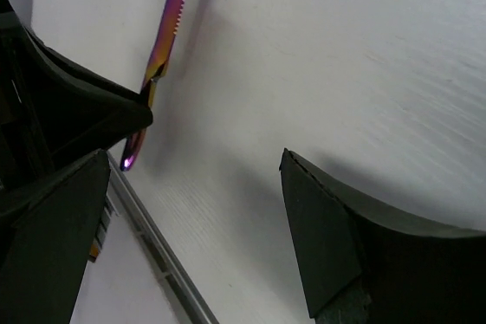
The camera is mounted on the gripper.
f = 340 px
Does the iridescent knife lie left or right of the jaws? Use a full sentence.

Aligning the TCP with the iridescent knife requires a shift to the left.

How far is the iridescent knife in front of your fingers, counting only the direction they point? Use a full sentence.

Along the tool axis, the iridescent knife sits beyond the tool tip by 95 millimeters.

